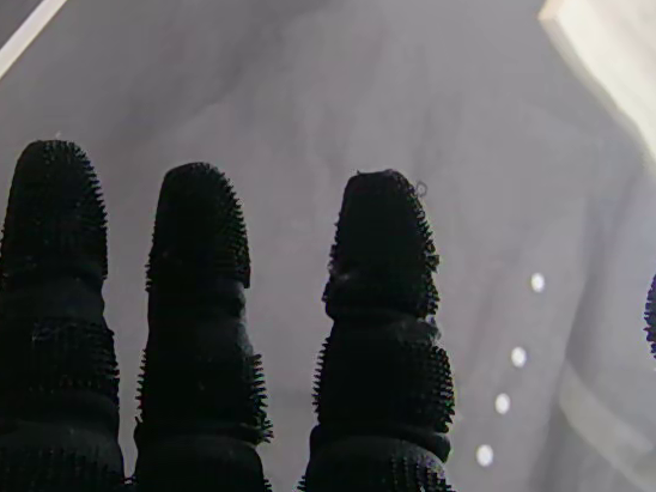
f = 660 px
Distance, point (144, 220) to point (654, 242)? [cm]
The distance is about 72.1 centimeters.

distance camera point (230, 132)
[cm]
Estimated at 54.5 centimeters.

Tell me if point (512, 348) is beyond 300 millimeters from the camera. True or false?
true

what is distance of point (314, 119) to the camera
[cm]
Maybe 60.1 centimeters.

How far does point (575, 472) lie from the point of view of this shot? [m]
I'd say 0.836 meters.

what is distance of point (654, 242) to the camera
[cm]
That's 95.8 centimeters.

